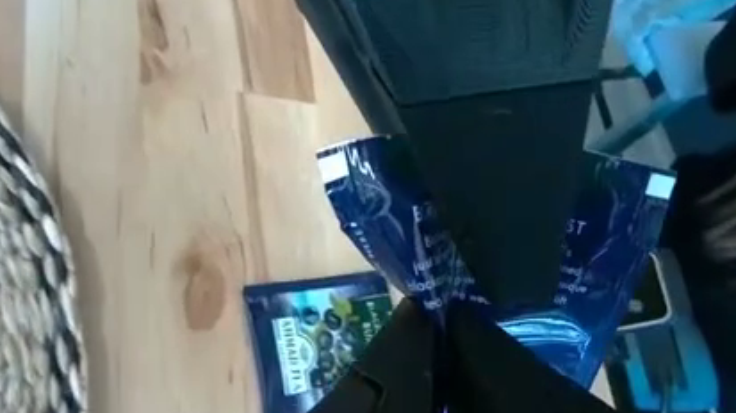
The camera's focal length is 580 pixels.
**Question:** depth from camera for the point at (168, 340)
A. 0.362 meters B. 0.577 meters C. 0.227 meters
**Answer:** C

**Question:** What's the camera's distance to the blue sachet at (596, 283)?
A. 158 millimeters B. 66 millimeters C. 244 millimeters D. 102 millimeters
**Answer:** D

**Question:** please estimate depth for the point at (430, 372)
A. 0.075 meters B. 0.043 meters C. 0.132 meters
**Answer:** A

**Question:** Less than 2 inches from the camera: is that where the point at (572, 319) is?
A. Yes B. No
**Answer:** B

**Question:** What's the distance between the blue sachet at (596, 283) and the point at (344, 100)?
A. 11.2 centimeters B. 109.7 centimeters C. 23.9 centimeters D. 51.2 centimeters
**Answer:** C

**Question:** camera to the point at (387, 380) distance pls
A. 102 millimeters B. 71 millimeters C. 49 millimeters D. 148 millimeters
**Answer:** B

